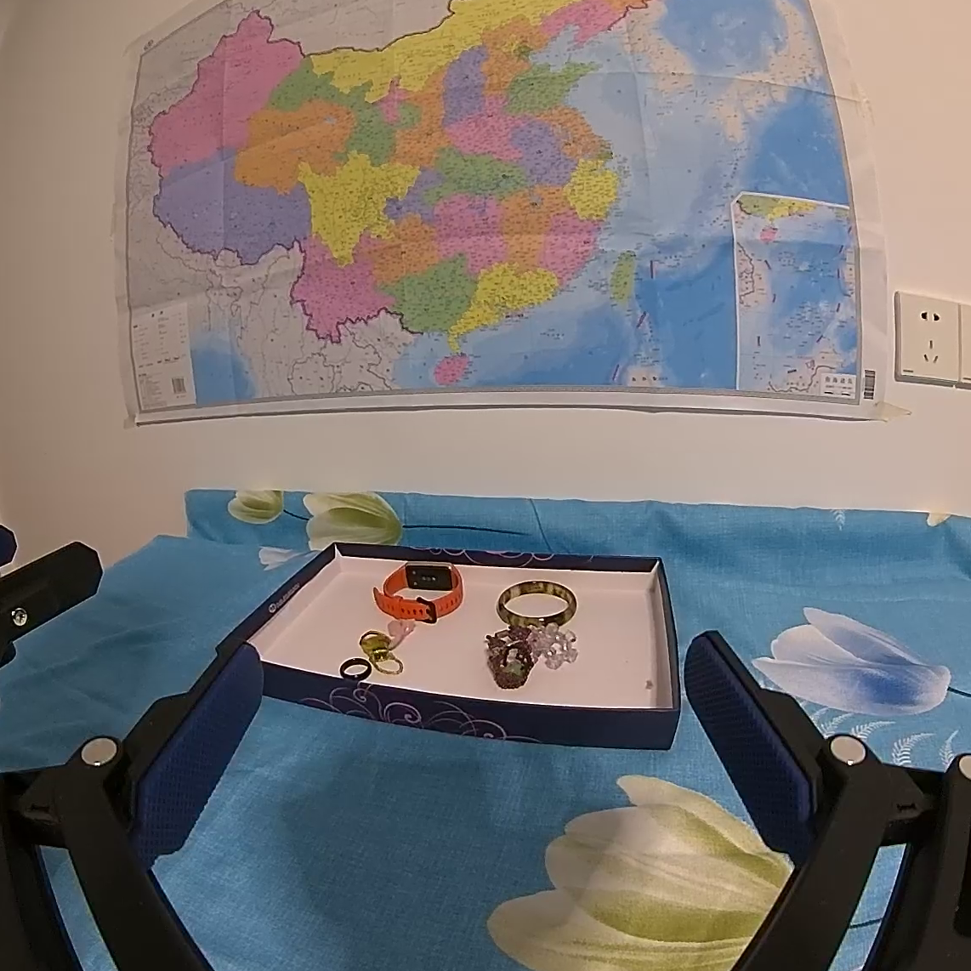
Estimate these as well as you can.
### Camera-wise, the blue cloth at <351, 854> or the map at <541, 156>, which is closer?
the blue cloth

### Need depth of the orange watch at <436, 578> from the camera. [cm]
about 43.9 cm

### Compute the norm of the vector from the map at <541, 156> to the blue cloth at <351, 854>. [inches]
about 21.5 in

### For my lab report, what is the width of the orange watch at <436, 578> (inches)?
about 2.9 in

